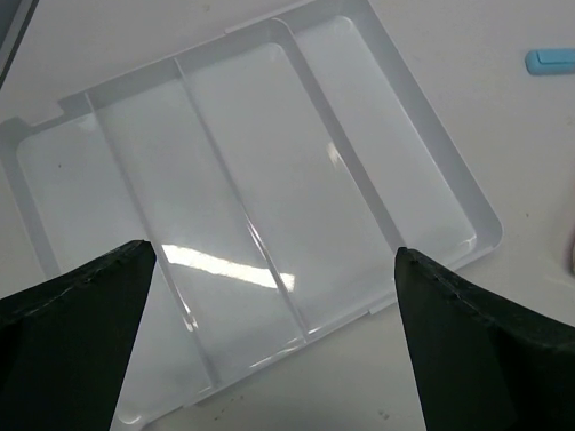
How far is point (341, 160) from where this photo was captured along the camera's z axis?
15.99 inches

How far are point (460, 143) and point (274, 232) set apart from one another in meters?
0.198

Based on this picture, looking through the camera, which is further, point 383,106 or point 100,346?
point 383,106

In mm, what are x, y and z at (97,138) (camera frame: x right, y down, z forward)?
(-167, -68, 393)

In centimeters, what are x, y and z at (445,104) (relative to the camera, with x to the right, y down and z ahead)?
(15.4, -10.8, 43.3)

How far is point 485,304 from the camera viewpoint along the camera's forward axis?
9.3 cm

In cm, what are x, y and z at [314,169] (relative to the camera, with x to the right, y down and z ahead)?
(2.5, -4.1, 40.3)

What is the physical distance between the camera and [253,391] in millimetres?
363

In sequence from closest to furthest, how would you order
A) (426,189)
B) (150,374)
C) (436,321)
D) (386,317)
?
(436,321) < (150,374) < (386,317) < (426,189)

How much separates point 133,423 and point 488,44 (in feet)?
1.576

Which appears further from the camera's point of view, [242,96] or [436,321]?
[242,96]

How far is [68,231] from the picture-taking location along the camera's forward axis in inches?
14.76

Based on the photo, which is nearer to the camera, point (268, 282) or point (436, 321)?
point (436, 321)

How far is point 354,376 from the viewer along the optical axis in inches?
14.61

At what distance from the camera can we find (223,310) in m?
0.372

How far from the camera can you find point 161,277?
37.4cm

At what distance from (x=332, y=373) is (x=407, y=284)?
26.0cm

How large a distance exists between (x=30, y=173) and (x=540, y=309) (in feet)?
1.511

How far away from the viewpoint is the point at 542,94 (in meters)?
0.445

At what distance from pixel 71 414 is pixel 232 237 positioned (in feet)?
0.944

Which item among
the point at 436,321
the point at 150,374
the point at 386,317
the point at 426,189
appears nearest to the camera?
the point at 436,321

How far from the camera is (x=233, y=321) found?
0.371 metres

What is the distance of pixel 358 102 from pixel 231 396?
282 mm
